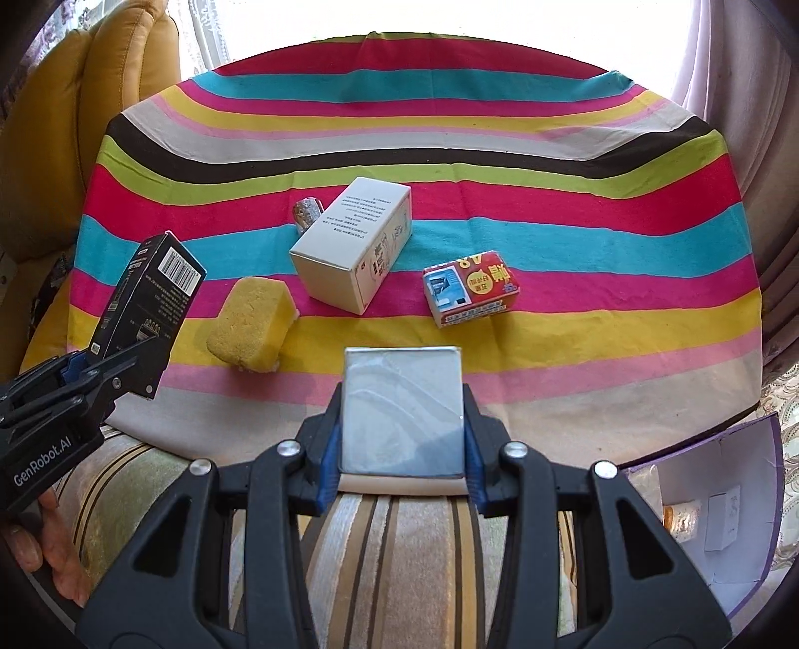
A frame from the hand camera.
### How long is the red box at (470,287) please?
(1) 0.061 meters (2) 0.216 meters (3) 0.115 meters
(1)

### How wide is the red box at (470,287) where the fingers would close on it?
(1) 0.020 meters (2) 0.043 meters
(2)

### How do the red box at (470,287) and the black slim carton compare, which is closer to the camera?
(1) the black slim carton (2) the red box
(1)

